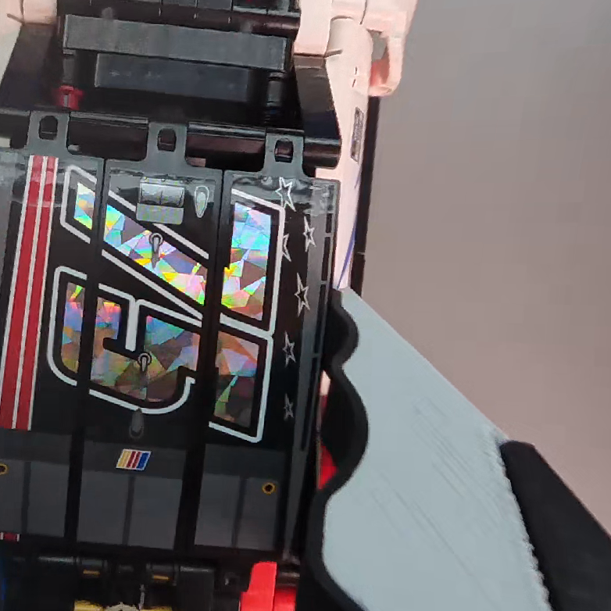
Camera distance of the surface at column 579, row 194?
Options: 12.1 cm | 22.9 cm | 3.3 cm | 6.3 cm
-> 22.9 cm
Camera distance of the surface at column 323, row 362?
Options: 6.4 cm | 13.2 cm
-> 13.2 cm
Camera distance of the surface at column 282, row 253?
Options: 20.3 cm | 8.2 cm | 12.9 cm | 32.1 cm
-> 12.9 cm
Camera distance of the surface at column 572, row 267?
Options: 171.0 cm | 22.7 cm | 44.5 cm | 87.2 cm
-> 22.7 cm
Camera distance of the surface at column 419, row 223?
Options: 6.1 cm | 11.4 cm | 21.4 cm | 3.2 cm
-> 21.4 cm
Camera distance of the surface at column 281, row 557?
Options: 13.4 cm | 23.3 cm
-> 13.4 cm
